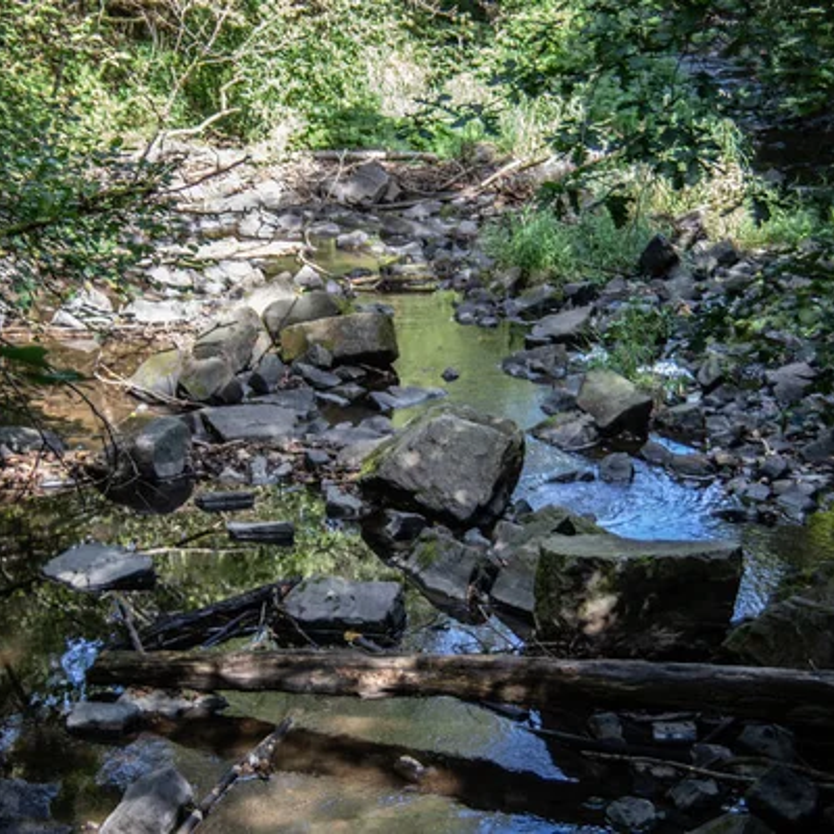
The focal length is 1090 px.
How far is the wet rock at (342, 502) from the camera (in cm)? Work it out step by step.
Opposite edges: (324, 505), (365, 505)
Physical size: about 21.0 cm
Size in the image = 365 - 324 = 41 px
Distance = focal length * physical size / size in the image = 1090 * 21.0 / 41 = 558.3 cm
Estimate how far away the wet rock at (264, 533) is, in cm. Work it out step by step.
Opposite edges: (227, 533), (295, 533)
Physical size: about 32.8 cm
Size in the image = 295 - 227 = 68 px
Distance = focal length * physical size / size in the image = 1090 * 32.8 / 68 = 525.8 cm
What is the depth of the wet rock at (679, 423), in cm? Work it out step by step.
Opposite edges: (652, 423), (705, 423)
Physical size: about 34.2 cm
Size in the image = 705 - 652 = 53 px
Distance = focal length * physical size / size in the image = 1090 * 34.2 / 53 = 703.4 cm
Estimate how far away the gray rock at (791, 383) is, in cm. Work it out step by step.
Opposite edges: (769, 389), (816, 373)
Physical size: about 33.4 cm
Size in the image = sqrt((816 - 769)^2 + (389 - 373)^2) = 50 px
Distance = focal length * physical size / size in the image = 1090 * 33.4 / 50 = 728.1 cm
